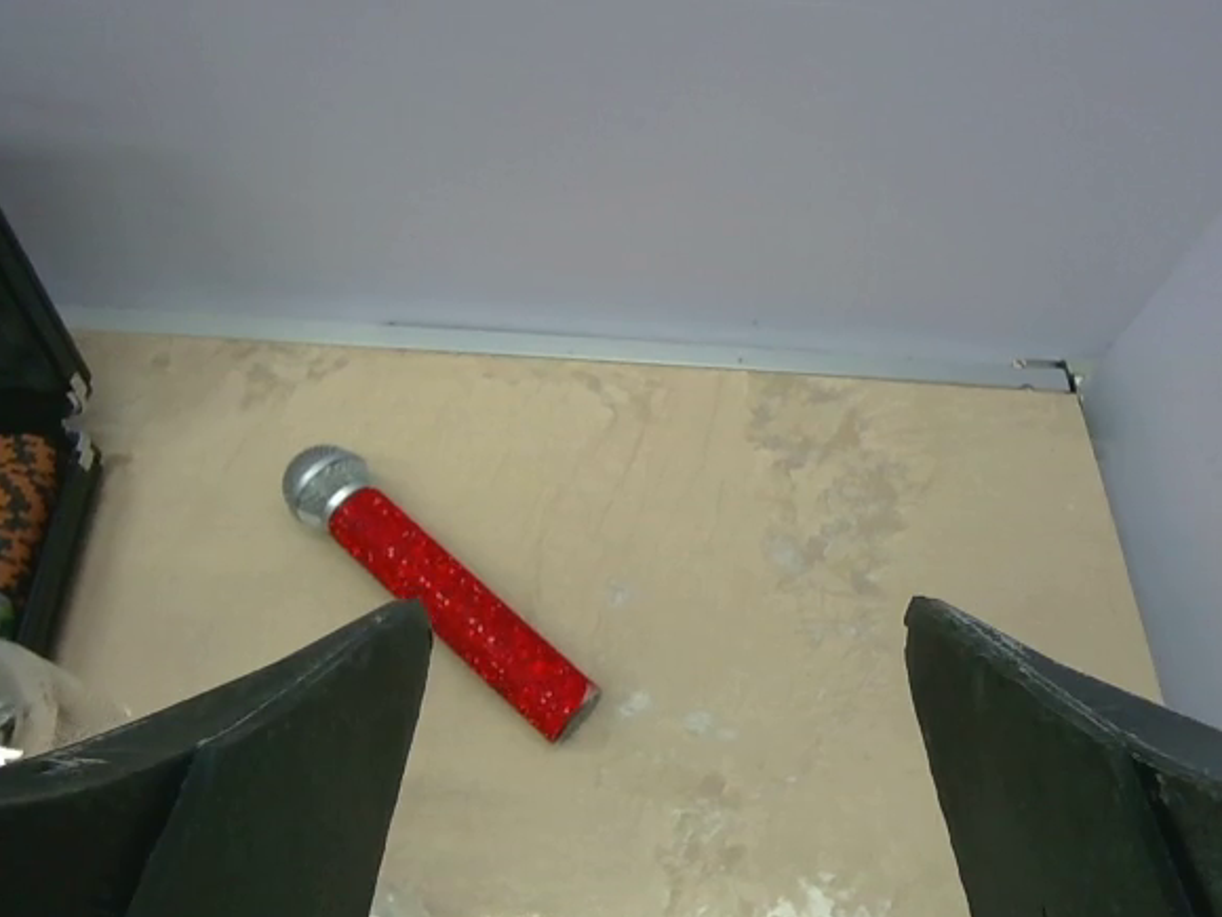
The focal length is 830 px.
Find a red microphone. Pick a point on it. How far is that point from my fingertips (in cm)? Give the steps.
Where the fingertips would meet: pixel (664, 618), depth ≈ 14.9 cm
Red microphone: pixel (329, 490), depth ≈ 47.2 cm
Ahead = object depth - fingertip depth = 47.2 - 14.9 = 32.3 cm
Right of the fingertips ≈ -19.4 cm
Down from the fingertips ≈ -3.4 cm
Straight-line distance = sqrt(ahead^2 + right^2 + down^2) = sqrt(32.3^2 + (-19.4)^2 + (-3.4)^2) = 37.8 cm
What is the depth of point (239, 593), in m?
0.483
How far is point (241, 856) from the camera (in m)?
0.086
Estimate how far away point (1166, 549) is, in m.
0.543
